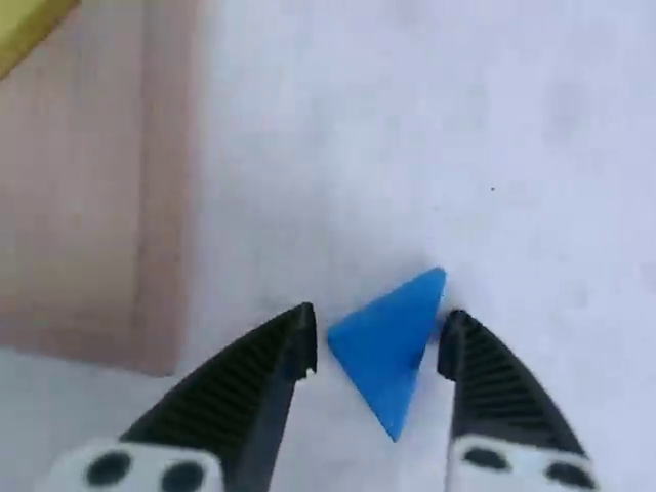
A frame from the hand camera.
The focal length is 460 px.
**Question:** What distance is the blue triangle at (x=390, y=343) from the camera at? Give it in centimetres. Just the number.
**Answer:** 11.4

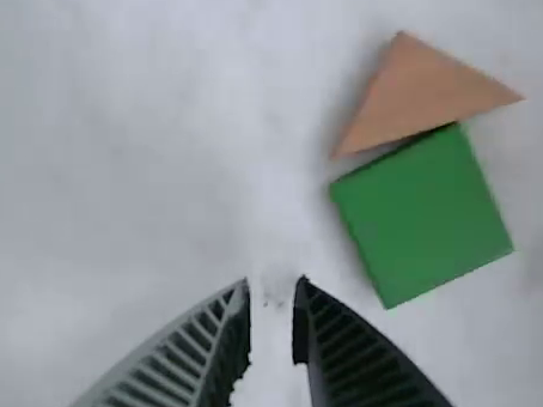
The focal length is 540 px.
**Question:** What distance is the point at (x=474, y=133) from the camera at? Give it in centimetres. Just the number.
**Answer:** 13.2

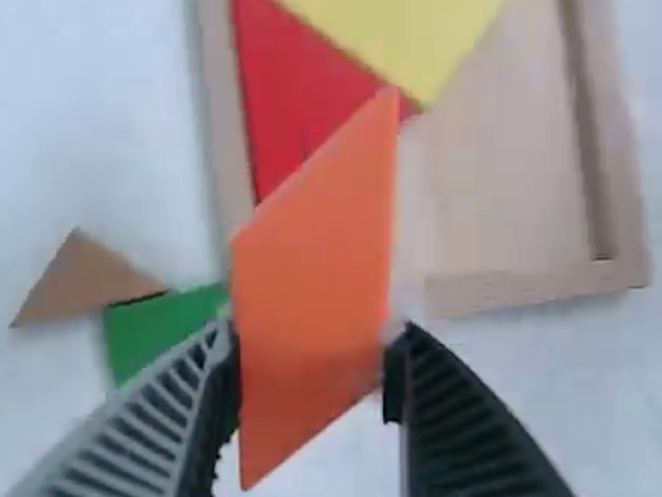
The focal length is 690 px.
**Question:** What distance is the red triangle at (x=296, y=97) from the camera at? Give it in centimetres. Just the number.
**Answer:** 20.1

